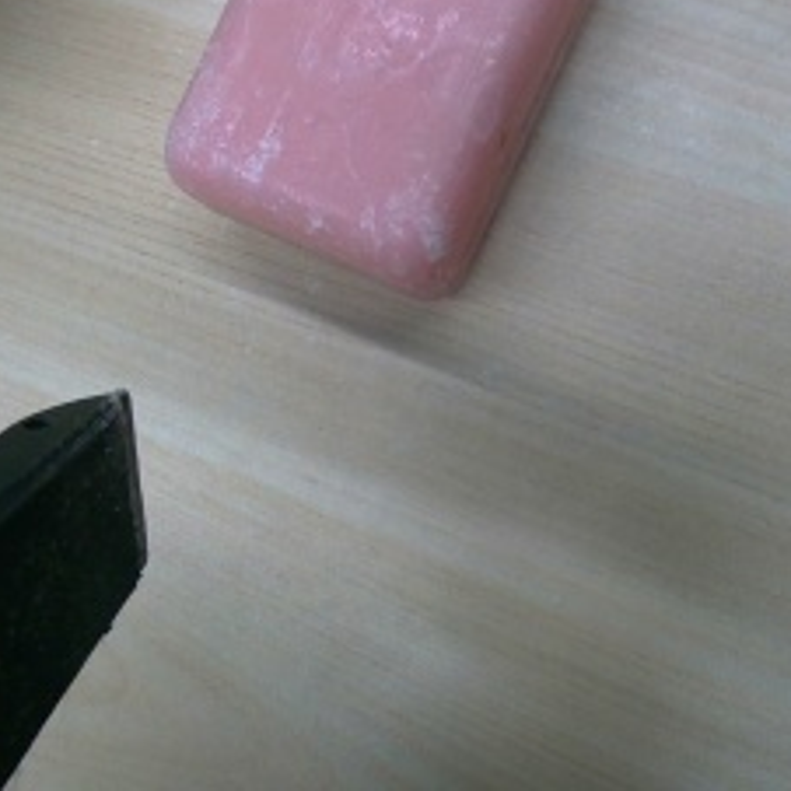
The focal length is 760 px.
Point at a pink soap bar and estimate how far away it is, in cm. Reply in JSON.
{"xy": [386, 57], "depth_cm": 11.9}
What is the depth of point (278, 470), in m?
0.150
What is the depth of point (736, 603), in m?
0.136
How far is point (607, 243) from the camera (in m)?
0.142
